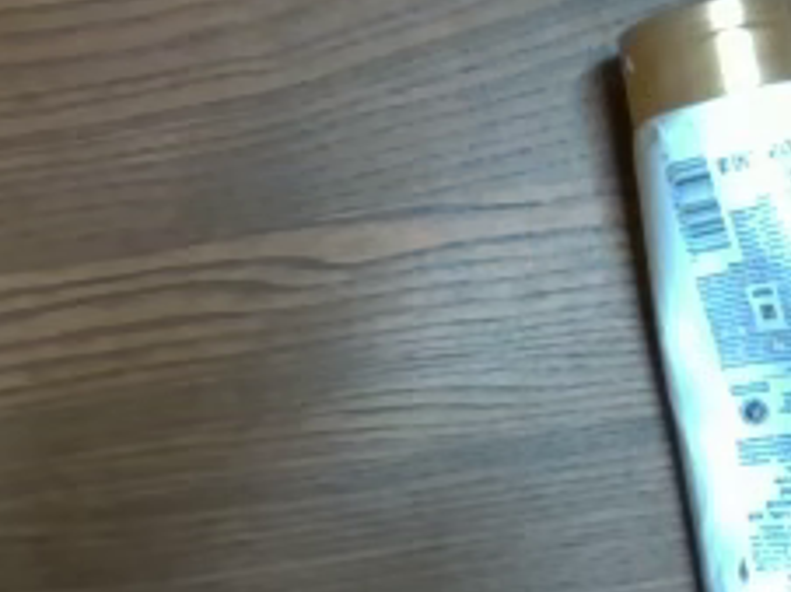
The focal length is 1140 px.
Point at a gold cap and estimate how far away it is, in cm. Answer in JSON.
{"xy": [712, 47], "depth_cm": 29.3}
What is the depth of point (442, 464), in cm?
34.4
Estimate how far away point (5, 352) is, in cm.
33.8
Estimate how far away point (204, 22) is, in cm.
33.1
